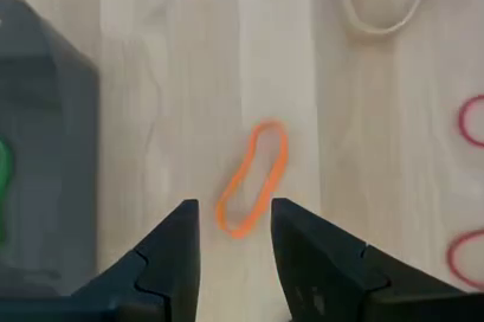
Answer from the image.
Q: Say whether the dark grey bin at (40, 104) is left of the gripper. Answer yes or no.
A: yes
